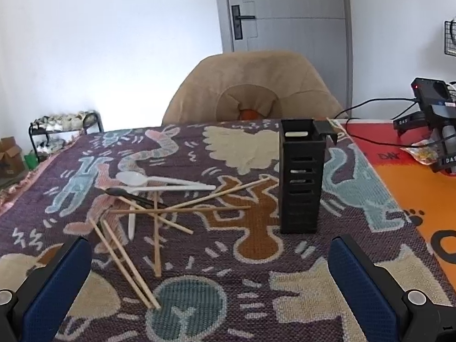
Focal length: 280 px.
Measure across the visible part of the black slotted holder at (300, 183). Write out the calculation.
Actual span ≈ 14.1 cm
Edge pixels: (307, 234), (308, 119)
Span in pixels = sqrt((308 - 307)^2 + (234 - 119)^2) = 115 px
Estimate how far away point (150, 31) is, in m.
1.771
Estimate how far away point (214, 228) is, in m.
0.357
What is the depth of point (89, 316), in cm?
24.1
